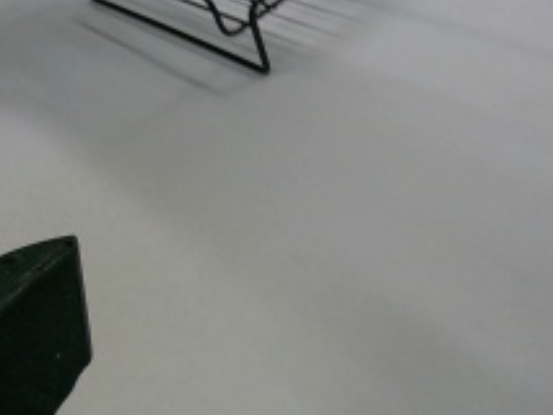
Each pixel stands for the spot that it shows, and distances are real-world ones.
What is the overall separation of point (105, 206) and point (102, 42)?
15.9 centimetres

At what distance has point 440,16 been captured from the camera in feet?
1.057

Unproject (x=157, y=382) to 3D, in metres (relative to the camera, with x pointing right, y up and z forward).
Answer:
(-0.042, -0.063, 0.204)

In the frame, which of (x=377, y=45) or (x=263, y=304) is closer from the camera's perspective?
(x=263, y=304)

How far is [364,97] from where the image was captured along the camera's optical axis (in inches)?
11.33

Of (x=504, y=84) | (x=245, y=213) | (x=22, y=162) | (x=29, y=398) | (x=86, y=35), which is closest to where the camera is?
(x=29, y=398)

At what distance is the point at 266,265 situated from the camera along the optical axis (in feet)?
0.751

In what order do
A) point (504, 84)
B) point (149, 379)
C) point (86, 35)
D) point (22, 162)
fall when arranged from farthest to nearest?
point (86, 35)
point (22, 162)
point (504, 84)
point (149, 379)

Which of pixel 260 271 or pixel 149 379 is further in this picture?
pixel 260 271

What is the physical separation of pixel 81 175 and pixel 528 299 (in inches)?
8.60

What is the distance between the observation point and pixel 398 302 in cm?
20.4

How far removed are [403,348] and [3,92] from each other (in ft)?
0.997

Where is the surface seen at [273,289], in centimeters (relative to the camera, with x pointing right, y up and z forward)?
(-0.1, -3.2, 22.0)

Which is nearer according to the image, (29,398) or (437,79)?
(29,398)

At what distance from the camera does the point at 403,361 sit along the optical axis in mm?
188

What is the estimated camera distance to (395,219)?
23.0 cm

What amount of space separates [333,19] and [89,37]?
170 millimetres

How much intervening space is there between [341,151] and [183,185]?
7.7 cm

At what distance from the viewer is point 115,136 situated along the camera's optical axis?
0.310m

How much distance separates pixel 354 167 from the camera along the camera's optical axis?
256 mm

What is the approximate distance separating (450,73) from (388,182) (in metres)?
0.082

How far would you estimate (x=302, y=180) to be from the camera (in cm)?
25.7

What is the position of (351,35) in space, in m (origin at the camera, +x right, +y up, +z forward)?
(0.044, 0.101, 0.329)
